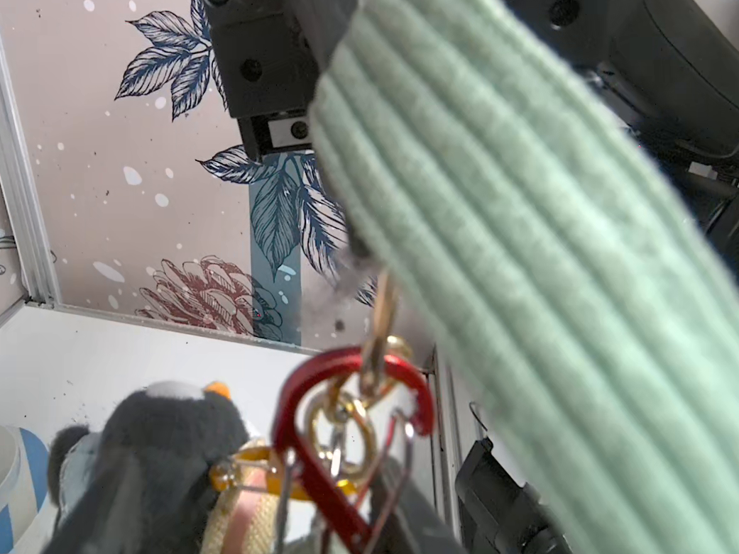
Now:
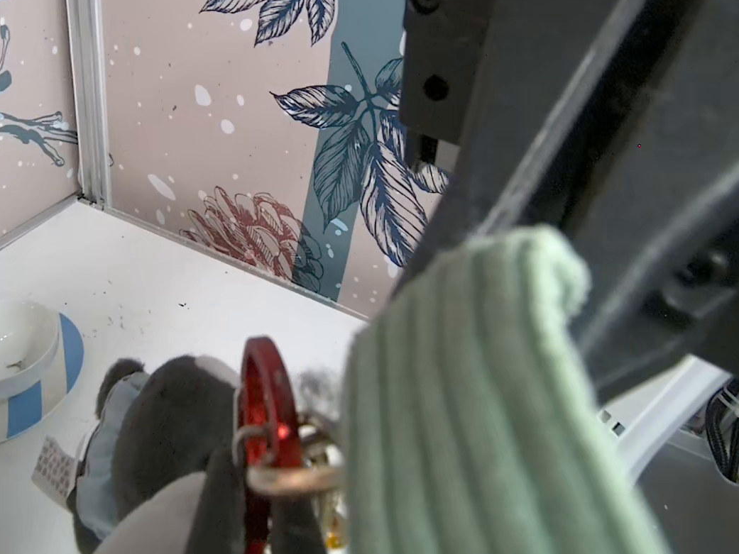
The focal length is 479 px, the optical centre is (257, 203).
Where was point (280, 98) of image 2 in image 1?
[206, 164]
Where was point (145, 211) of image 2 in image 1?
[97, 300]
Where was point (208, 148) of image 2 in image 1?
[147, 225]
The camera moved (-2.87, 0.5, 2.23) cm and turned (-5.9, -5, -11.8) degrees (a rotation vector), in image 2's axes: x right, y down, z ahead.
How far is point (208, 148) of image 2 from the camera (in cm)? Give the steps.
In image 1: (147, 225)
Lens distortion: small
Without the rotation = (147, 225) rotated by (5.9, 5, 11.8) degrees = (193, 158)
Parallax in x = 193 − 208 = -15 px
Pixels from centre = 193 − 257 = -64 px
Depth = (focal length × move right − pixels from centre × move ahead) / parallax = (479 × (-2.87) − (-64) × 2.23) / (-15) = (-1374.73 − (-142.72)) / (-15) = -1232.01 / (-15) = 82.1 cm
